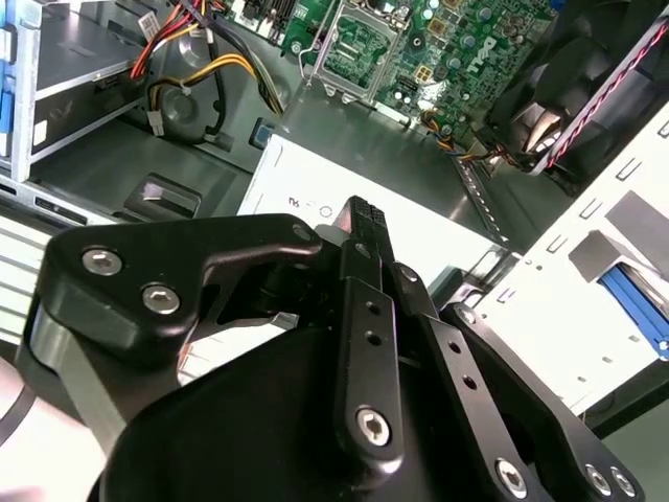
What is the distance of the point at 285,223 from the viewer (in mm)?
114

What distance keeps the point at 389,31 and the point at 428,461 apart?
28.9 centimetres

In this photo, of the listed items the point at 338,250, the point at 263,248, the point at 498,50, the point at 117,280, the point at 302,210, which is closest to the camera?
the point at 117,280

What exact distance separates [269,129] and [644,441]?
6.845ft

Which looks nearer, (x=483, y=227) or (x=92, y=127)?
(x=483, y=227)

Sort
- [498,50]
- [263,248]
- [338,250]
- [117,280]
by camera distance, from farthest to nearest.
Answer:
[498,50]
[338,250]
[263,248]
[117,280]

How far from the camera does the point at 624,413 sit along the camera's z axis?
174.5 centimetres

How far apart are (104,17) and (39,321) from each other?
31.5 cm

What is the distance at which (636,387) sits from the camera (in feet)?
5.45

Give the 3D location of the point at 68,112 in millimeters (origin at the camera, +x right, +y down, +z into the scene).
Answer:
(-150, -77, 232)

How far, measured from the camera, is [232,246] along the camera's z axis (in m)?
0.10

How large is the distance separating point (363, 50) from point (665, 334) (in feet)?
0.99

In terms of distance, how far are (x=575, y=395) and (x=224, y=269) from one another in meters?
0.57

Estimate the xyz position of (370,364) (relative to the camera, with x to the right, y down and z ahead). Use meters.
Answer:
(0.007, 0.021, 0.075)

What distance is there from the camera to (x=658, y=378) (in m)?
1.63

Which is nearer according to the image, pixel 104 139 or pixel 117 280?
pixel 117 280

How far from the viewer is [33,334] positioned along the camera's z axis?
0.07 meters

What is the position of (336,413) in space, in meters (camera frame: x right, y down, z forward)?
(0.000, 0.025, 0.062)

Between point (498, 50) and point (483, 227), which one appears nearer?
point (483, 227)

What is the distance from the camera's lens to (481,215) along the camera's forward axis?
0.804ft

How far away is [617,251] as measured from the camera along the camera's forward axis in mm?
356

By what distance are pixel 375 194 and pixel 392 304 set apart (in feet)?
0.39

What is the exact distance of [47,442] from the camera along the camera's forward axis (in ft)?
1.27
